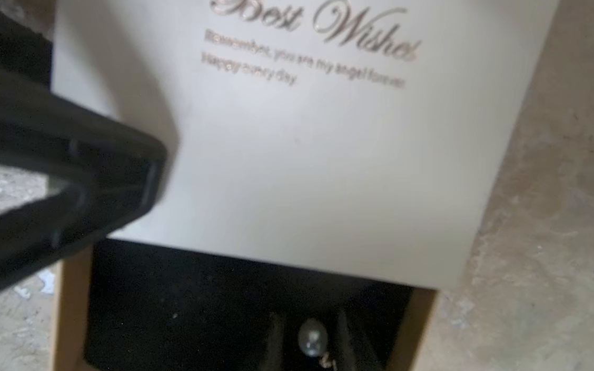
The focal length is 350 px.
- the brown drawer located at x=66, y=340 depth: 9.5 cm
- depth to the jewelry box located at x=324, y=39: 6.6 cm
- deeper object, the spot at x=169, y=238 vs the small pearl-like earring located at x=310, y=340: the small pearl-like earring located at x=310, y=340
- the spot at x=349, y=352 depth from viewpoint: 8.4 cm
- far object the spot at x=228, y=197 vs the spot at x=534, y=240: the spot at x=534, y=240
